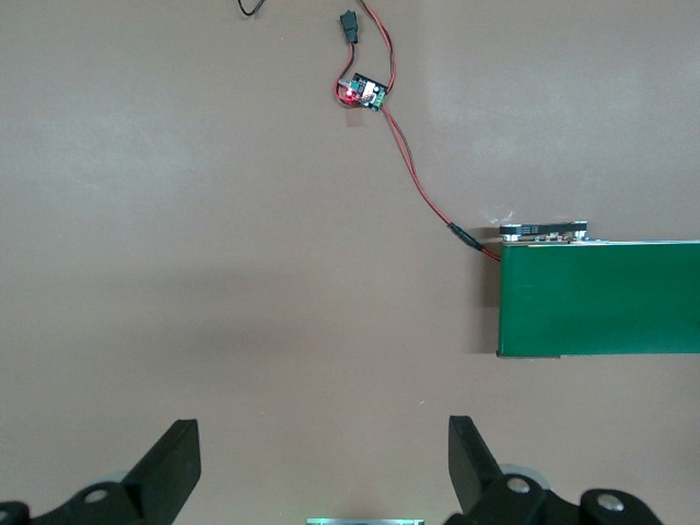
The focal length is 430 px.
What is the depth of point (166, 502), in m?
0.12
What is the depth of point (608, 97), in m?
0.57
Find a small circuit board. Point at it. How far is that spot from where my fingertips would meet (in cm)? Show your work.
Where the fingertips would meet: at (326, 427), depth: about 16.4 cm
Small circuit board: at (365, 92), depth: about 56.9 cm
Ahead = object depth - fingertip depth = 56.9 - 16.4 = 40.5 cm
Right of the fingertips: about 2.7 cm
Down from the fingertips: about -29.8 cm
Distance = sqrt(ahead^2 + right^2 + down^2) = sqrt(40.5^2 + 2.7^2 + (-29.8)^2) = 50.4 cm
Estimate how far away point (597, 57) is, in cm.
55.8
